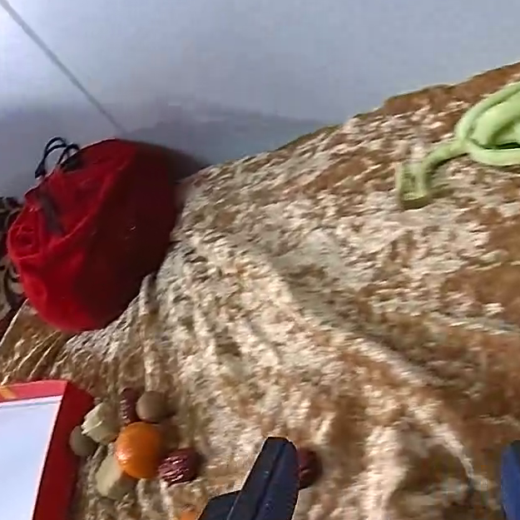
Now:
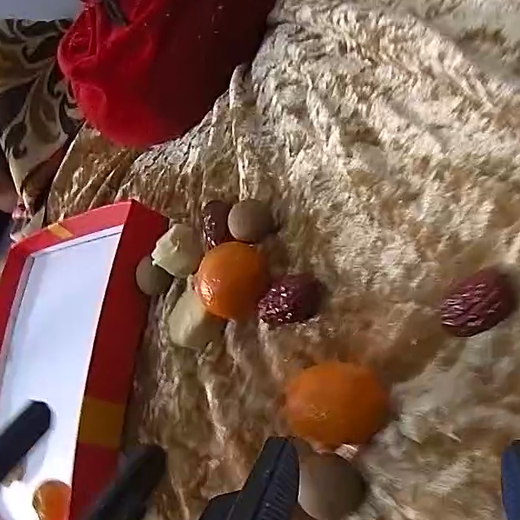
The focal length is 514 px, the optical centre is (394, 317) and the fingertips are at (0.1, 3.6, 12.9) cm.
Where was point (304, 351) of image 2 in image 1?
[191, 503]
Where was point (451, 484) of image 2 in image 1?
out of view
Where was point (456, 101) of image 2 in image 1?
[290, 325]
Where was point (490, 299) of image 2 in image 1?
[303, 466]
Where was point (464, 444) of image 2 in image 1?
out of view
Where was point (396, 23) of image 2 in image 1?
[252, 262]
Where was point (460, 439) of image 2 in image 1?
out of view
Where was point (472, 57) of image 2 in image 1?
[301, 293]
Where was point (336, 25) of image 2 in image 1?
[215, 256]
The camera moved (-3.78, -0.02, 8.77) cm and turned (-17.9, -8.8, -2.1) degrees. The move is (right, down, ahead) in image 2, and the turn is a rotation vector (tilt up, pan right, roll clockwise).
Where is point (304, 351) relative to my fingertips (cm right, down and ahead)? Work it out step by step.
In image 1: (191, 503)
Lens distortion: too large to triangulate
Estimated depth ≈ 20.7 cm
Right of the camera = (x − centre x) × depth / focal length = (304 − 394) × 20.7 / 514 = -3.6 cm
Down from the camera = (y − centre y) × depth / focal length = (351 − 317) × 20.7 / 514 = 1.4 cm
From the fingertips = (right, down, depth) − fingertips = (-3.6, 1.4, 20.7) − (0.1, 3.6, 12.9) = (-3.7, -2.2, 7.8) cm
Between the fingers? no
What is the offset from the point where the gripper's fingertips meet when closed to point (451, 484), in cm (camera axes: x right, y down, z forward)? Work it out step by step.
In image 1: out of view, so can't triangulate
Estimated depth ≈ 15.7 cm
Right of the camera ≈ 1.8 cm
Down from the camera ≈ 5.3 cm
From the fingertips = (right, down, depth) − fingertips = (1.8, 5.3, 15.7) − (0.1, 3.6, 12.9) = (1.7, 1.7, 2.8) cm
Between the fingers? no
